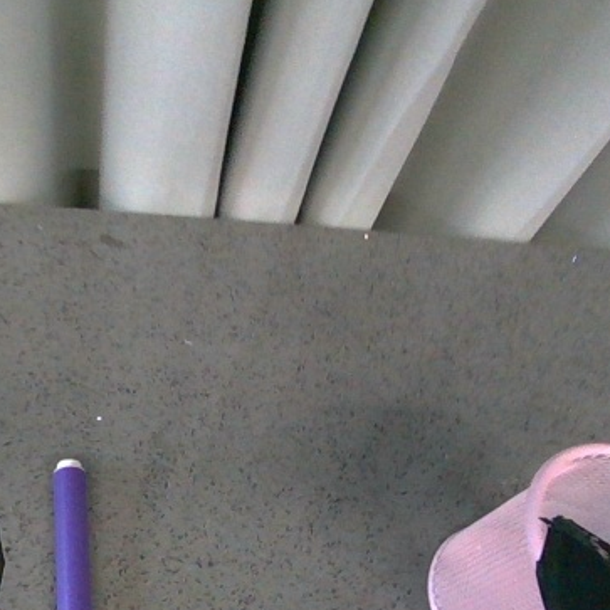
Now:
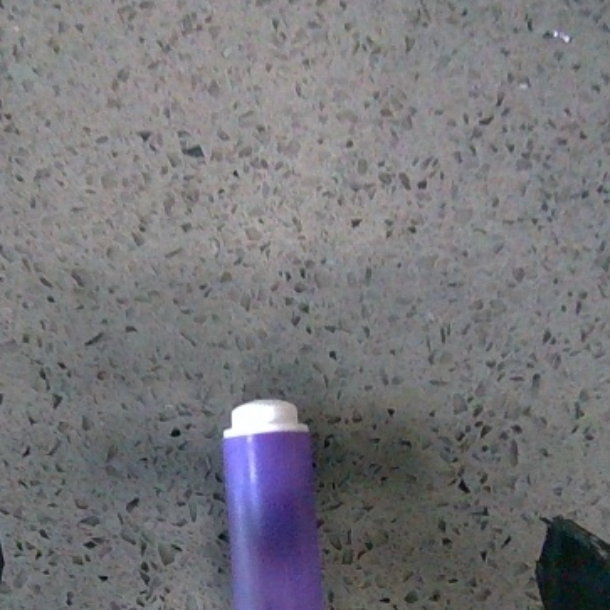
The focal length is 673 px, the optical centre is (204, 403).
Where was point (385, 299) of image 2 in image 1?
[120, 433]
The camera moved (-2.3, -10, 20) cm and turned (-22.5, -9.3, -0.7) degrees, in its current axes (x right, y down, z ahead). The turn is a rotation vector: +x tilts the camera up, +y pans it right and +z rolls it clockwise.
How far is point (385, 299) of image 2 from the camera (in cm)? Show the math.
Same point in image 1: (120, 433)
Lens distortion: small
Corrected for the turn = (120, 433) rotated by (22.5, 9.3, 0.7) degrees = (231, 158)
Parallax in x = 231 - 385 = -154 px
Pixels from centre = 231 - 204 = 27 px
Depth = (focal length * move right - pixels from centre * move ahead) / parallax = (673 * (-2.3) - 27 * 20) / (-154) = (-1547.9 - 540) / (-154) = -2087.9 / (-154) = 13.6 cm
